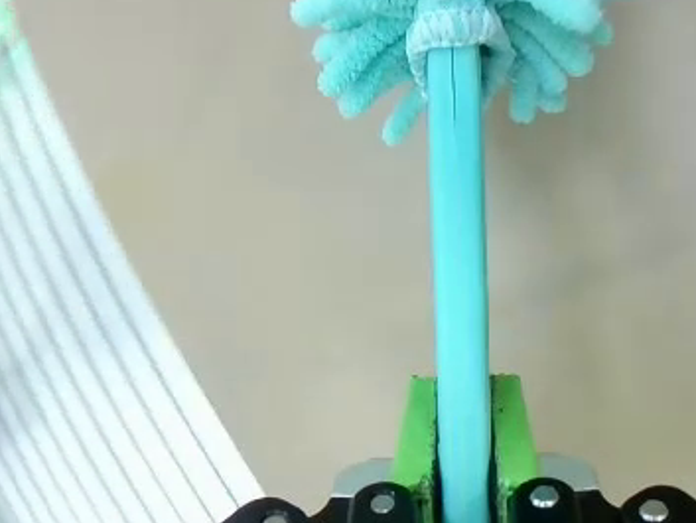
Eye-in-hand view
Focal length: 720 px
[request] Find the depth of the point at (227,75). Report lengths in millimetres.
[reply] 356
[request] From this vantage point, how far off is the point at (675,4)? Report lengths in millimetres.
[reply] 253
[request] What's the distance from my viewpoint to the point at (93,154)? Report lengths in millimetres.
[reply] 406
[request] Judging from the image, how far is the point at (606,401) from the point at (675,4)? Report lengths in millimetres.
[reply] 165
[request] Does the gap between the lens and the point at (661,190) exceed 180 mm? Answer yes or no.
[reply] Yes
